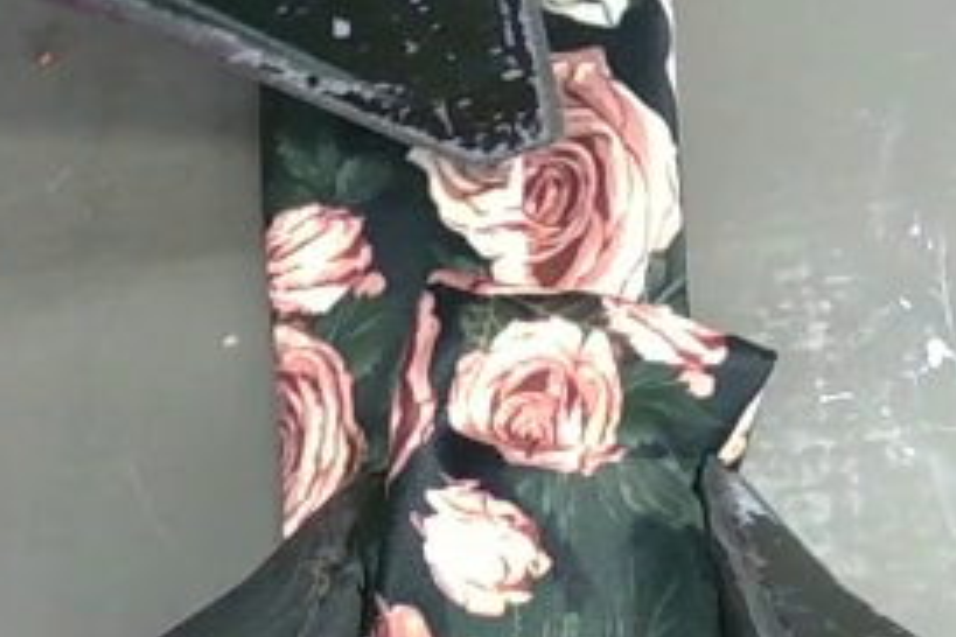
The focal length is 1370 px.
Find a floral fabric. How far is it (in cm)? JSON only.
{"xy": [488, 348], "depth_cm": 13.1}
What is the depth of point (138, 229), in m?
0.164
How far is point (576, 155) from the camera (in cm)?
15.8
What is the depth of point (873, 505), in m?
0.154
